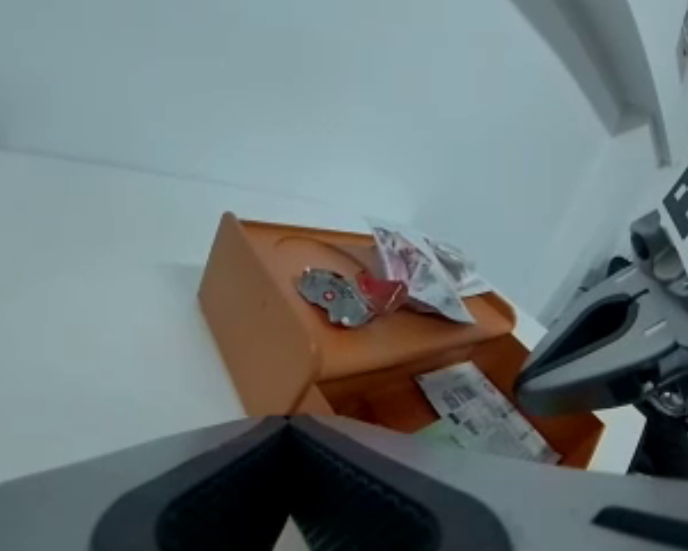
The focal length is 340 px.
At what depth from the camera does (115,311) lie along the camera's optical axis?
21.7cm

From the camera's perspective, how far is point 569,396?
0.608 feet

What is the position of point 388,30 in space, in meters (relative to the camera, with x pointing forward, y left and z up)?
(0.525, -0.091, 0.422)

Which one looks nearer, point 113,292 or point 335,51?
point 113,292

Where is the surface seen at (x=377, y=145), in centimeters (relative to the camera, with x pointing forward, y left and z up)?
(65.0, -6.9, 25.1)

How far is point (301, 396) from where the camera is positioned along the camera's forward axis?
166mm

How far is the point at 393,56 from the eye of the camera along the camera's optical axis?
1.833 feet

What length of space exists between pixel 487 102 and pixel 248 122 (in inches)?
22.93

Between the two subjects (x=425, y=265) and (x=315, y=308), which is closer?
(x=315, y=308)

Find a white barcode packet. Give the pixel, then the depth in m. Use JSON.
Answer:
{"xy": [482, 409], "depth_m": 0.285}

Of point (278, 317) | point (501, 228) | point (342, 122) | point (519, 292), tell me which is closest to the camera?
point (278, 317)

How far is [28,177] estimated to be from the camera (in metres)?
0.29

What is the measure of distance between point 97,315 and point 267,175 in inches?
16.06

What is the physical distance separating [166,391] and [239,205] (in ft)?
1.11

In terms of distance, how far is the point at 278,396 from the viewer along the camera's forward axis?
179 millimetres

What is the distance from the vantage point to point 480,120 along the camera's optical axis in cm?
77.2

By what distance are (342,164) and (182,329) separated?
48.2cm

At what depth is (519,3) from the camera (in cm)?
64.3
